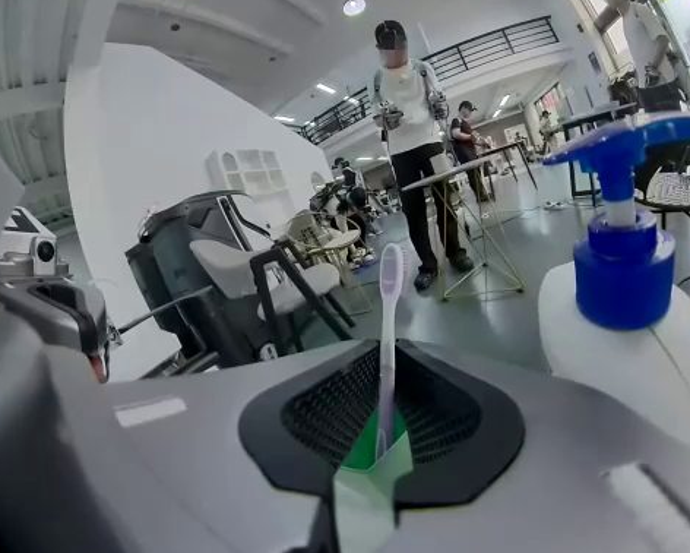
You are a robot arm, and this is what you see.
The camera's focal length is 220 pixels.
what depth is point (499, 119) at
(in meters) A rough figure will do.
4.7

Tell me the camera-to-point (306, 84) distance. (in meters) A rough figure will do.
5.1

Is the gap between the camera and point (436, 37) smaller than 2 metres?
Nope.

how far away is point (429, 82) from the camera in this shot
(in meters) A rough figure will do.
1.0

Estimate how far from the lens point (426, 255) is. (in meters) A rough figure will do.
1.5

